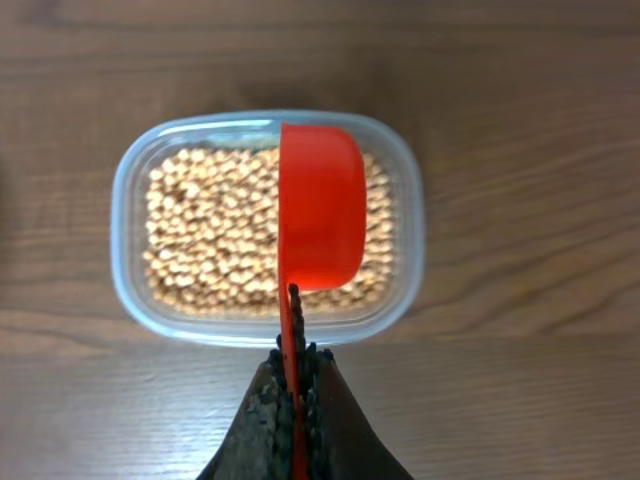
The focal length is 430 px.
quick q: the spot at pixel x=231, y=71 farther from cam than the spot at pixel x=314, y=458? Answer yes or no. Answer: Yes
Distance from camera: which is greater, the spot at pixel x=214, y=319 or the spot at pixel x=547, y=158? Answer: spot at pixel x=547, y=158
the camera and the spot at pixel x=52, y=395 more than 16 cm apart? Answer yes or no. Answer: Yes
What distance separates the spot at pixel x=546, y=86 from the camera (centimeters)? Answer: 29.6
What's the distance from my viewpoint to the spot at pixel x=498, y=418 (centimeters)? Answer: 28.9
